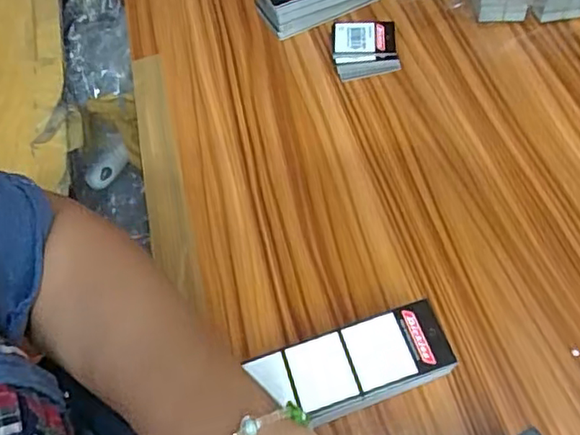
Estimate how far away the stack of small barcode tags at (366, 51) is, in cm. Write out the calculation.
Opposite edges: (331, 51), (397, 51)
Physical span: about 5.5 cm
Apparent span = 397 - 331 = 66 px
Focal length: about 570 px
Depth = focal length * physical span / apparent span = 570 * 5.5 / 66 = 47.5 cm
